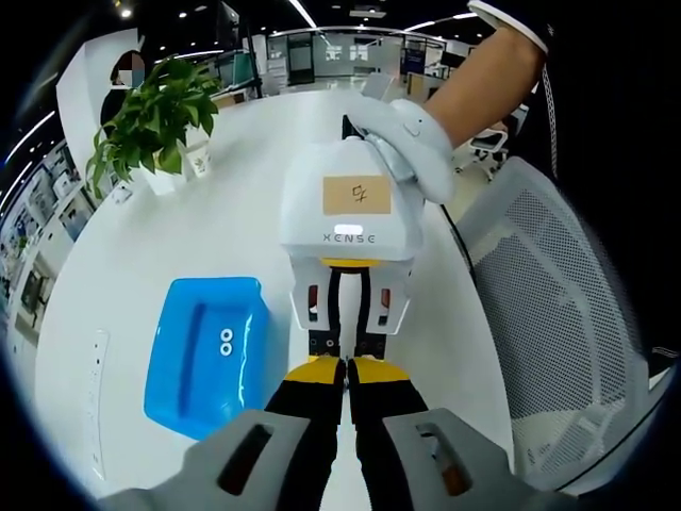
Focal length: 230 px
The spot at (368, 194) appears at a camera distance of 0.08 m.
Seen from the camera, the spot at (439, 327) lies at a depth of 0.23 m.
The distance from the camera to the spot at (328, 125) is 0.66 m.
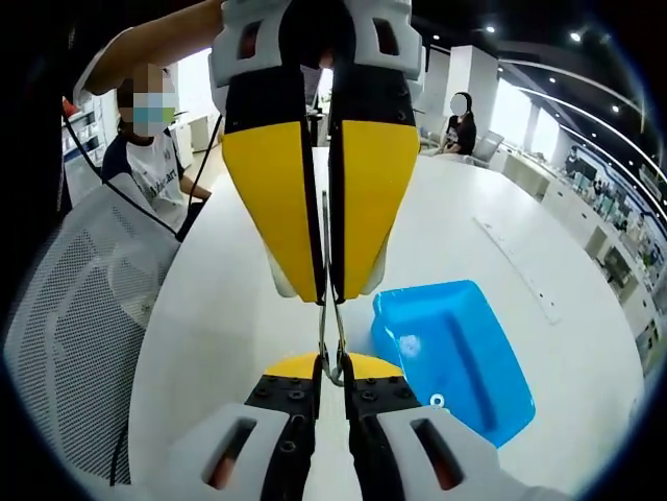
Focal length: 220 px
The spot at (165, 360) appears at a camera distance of 0.16 m.
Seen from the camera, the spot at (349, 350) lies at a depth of 0.20 m.
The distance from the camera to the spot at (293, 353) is 0.19 m.
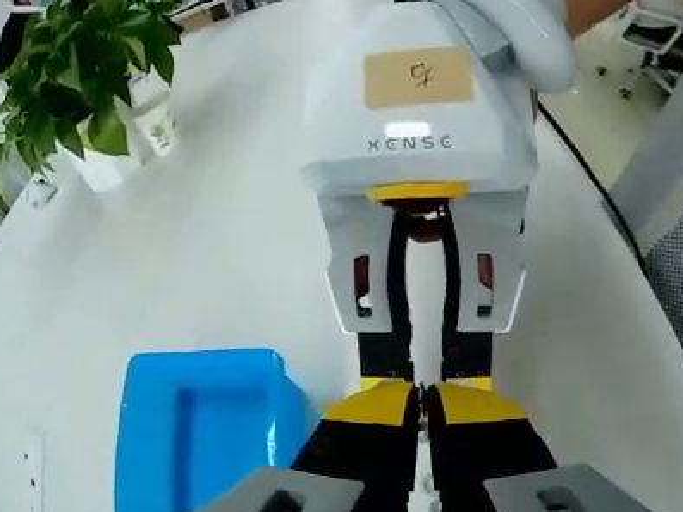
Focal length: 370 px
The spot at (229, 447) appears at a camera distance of 0.22 m.
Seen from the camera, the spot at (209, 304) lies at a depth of 0.30 m.
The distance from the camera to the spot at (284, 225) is 0.34 m.
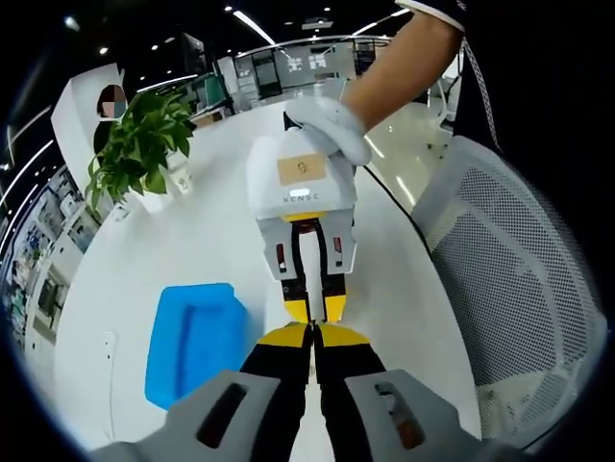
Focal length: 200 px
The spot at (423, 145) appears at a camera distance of 2.07 m.
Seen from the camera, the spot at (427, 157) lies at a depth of 1.87 m.
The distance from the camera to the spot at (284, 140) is 0.11 m.
